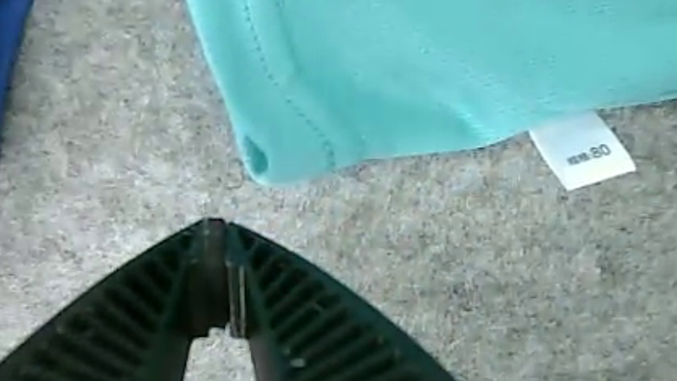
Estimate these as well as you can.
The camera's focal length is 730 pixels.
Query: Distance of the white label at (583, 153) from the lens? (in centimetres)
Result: approximately 17.2 cm
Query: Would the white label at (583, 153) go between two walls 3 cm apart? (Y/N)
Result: Y
